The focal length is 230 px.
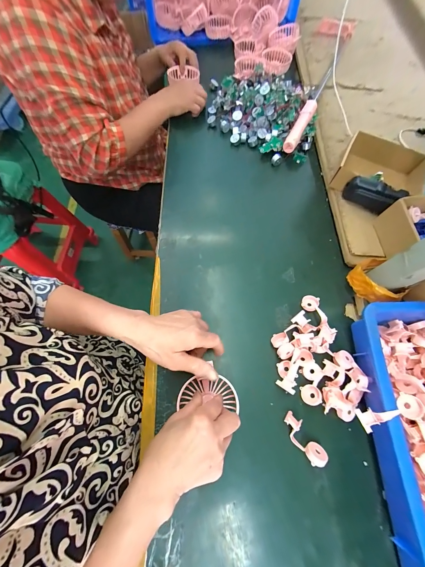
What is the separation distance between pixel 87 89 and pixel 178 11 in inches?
20.11

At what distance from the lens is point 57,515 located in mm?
213

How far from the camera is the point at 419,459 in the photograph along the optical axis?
27.3 centimetres

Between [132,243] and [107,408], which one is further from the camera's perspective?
[132,243]

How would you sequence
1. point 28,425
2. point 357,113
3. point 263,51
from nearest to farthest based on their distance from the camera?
point 28,425
point 357,113
point 263,51

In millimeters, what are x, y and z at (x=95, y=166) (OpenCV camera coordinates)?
(-284, -284, 554)

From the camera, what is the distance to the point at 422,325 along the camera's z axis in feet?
1.232

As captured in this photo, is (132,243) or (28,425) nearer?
(28,425)

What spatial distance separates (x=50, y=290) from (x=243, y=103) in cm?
60.7

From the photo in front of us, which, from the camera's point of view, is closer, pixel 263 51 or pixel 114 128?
pixel 114 128

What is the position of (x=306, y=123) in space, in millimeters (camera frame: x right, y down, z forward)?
(221, -377, 540)

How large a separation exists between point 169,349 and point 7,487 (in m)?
0.181

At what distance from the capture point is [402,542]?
0.275 metres

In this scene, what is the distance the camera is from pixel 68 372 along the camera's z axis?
243 millimetres

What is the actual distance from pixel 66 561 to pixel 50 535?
0.028 m

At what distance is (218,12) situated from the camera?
714 millimetres

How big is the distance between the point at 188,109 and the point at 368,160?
0.450 m

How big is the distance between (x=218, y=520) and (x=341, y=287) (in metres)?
0.412

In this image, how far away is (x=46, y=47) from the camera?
42.6 cm

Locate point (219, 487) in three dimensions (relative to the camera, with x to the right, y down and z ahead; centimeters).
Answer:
(1.0, 28.9, 32.3)

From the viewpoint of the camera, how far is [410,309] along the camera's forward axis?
354 mm

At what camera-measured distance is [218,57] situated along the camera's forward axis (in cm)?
73.9

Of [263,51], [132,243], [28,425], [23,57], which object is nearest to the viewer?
[28,425]
